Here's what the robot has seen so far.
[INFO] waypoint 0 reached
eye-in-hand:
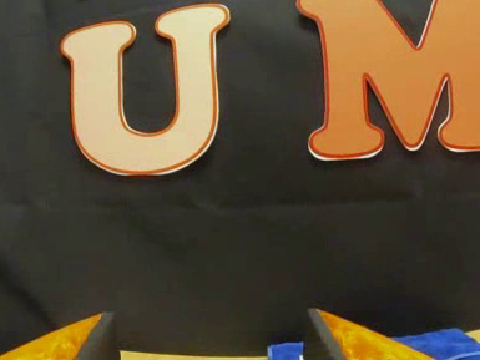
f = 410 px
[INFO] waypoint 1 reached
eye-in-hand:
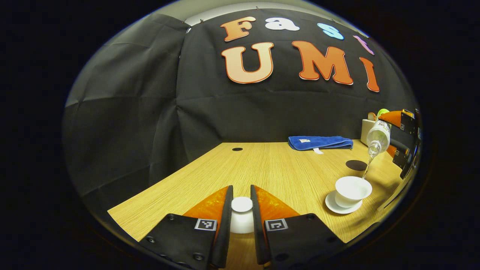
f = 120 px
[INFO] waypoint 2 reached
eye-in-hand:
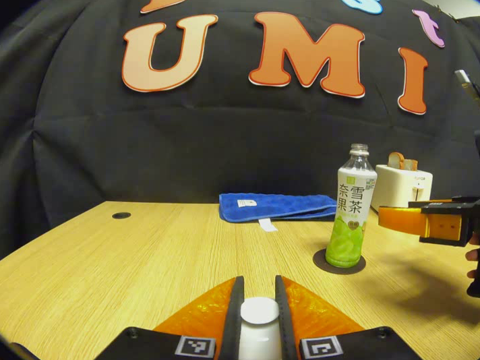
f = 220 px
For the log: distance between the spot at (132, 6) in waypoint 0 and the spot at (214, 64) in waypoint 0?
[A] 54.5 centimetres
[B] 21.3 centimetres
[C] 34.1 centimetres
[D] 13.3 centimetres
[B] 21.3 centimetres
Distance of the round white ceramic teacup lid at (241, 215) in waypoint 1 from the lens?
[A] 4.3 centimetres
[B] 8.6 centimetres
[B] 8.6 centimetres
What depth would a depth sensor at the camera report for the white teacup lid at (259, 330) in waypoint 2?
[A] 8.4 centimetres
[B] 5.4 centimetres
[A] 8.4 centimetres
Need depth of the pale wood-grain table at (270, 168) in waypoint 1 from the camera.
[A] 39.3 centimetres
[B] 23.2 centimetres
[A] 39.3 centimetres
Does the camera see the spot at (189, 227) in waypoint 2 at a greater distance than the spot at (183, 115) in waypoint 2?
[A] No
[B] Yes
[A] No
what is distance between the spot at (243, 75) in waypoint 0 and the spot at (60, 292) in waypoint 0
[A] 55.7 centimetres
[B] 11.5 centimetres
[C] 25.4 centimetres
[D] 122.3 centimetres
[A] 55.7 centimetres
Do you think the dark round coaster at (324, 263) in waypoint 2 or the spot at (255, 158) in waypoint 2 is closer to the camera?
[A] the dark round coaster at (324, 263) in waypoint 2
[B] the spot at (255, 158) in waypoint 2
[A] the dark round coaster at (324, 263) in waypoint 2
